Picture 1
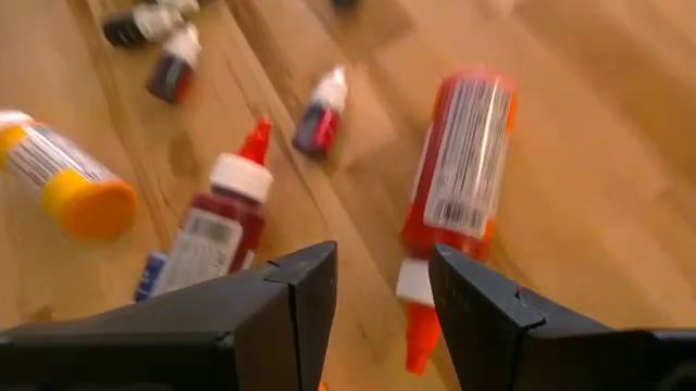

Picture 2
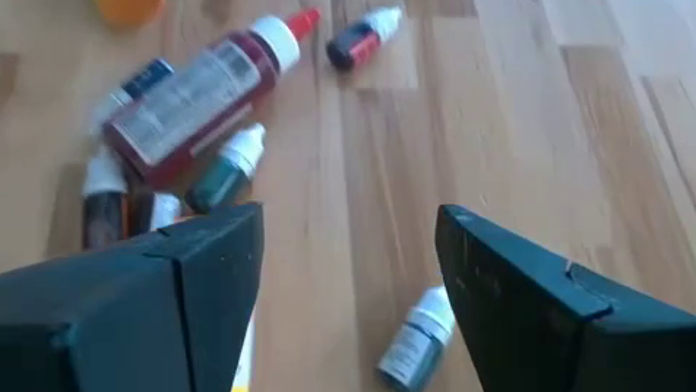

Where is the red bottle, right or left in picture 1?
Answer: left
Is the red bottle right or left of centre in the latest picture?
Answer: left
